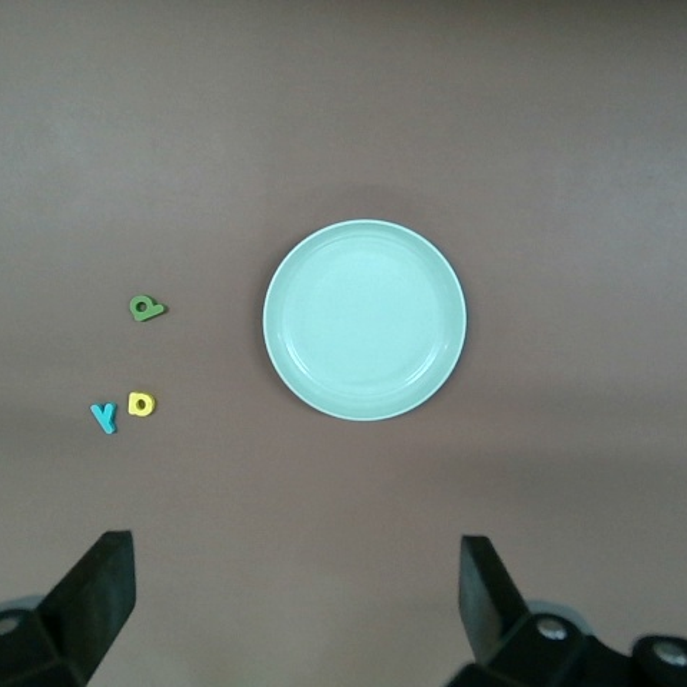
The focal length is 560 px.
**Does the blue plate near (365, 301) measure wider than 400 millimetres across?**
Nope.

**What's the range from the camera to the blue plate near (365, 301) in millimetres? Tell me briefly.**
The distance from the camera to the blue plate near (365, 301) is 555 millimetres.

